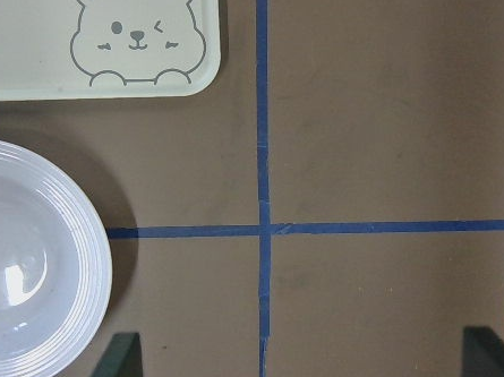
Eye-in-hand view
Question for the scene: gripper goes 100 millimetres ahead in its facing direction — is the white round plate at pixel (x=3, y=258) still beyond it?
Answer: yes
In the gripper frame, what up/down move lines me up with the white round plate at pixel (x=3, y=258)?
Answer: down: 71 millimetres
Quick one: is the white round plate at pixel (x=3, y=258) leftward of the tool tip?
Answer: yes
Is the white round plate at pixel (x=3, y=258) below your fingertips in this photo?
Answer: no
